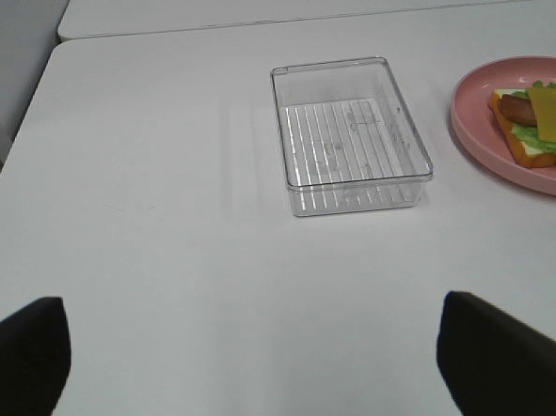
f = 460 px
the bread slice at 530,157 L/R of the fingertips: right
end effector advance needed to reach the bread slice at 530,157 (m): 0.33
